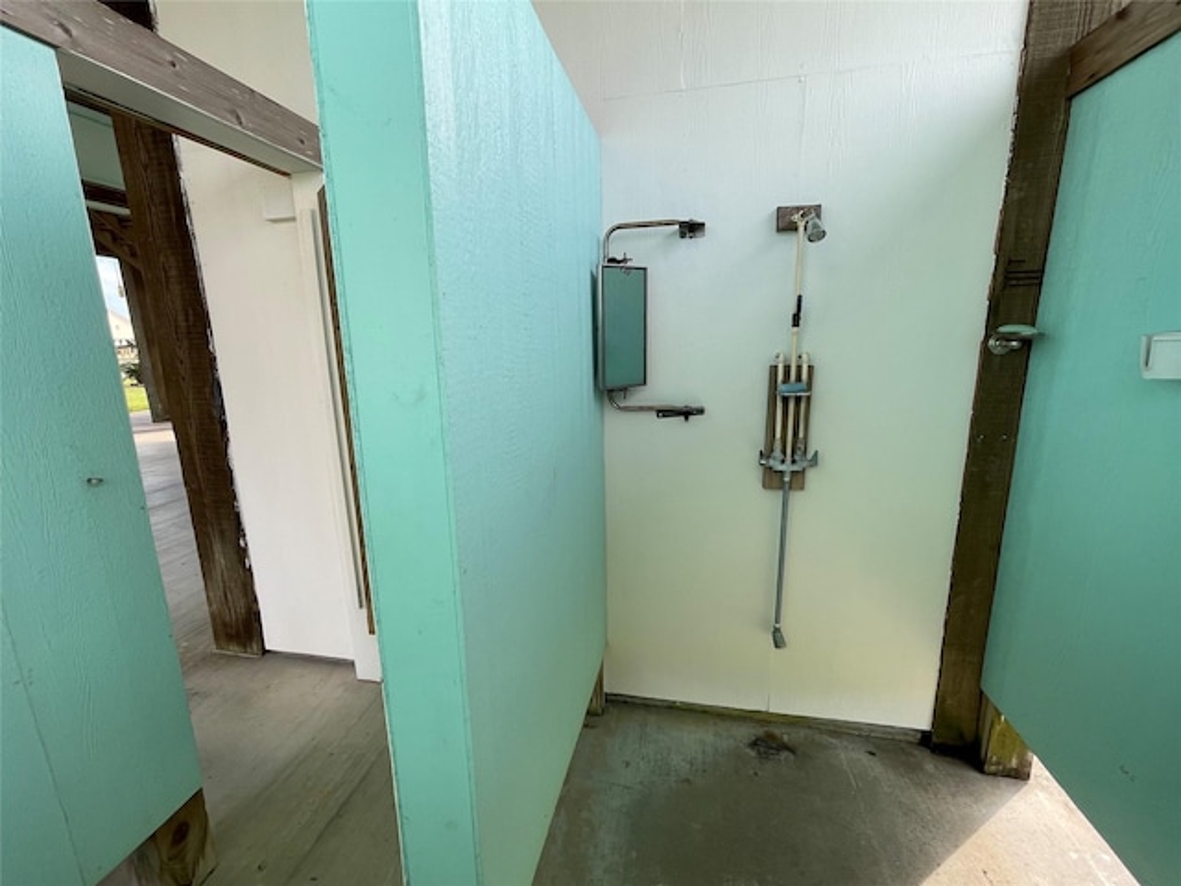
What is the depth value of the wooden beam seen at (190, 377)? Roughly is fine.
256 cm
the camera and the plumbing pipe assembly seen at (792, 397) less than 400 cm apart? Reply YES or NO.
YES
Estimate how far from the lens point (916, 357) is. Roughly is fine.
201 cm
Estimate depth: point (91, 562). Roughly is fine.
150 cm
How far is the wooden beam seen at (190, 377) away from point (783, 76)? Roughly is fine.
264 cm
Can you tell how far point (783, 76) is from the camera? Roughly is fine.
192 cm
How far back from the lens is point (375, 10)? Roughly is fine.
94 cm
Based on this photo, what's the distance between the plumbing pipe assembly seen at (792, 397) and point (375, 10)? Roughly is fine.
164 cm
